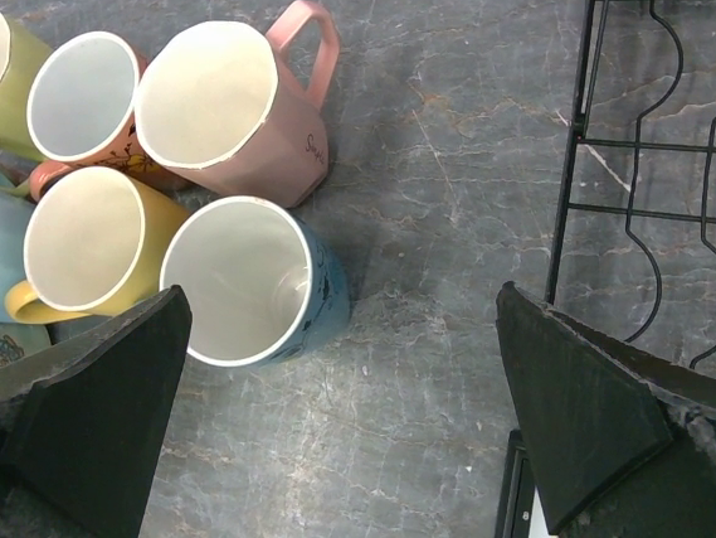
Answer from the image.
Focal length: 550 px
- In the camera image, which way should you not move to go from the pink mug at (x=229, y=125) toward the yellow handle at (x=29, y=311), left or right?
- Right
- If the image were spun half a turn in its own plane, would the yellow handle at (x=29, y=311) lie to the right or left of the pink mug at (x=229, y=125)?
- Right
